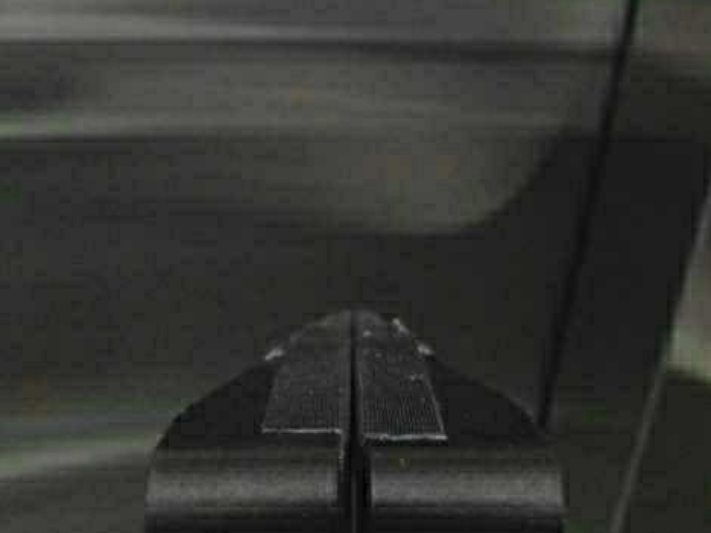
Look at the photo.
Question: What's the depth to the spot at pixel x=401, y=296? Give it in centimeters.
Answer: 46.2cm.

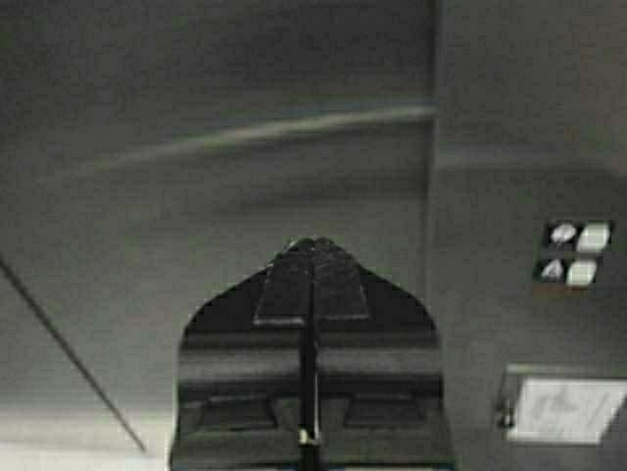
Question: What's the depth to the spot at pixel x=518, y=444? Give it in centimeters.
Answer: 49.3cm.

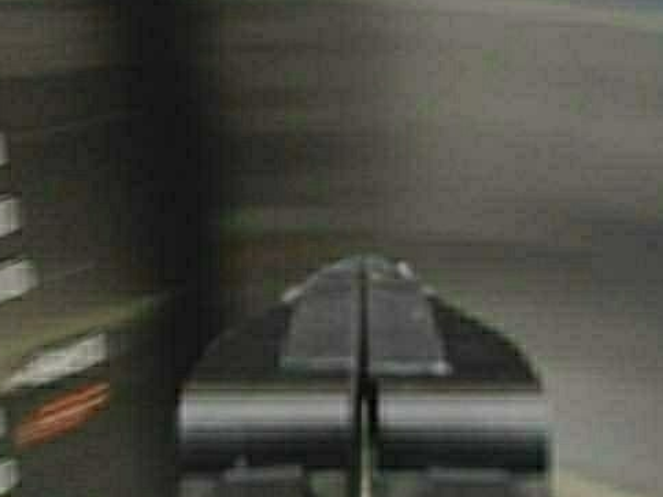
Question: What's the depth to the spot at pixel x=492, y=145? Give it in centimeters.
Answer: 36.5cm.

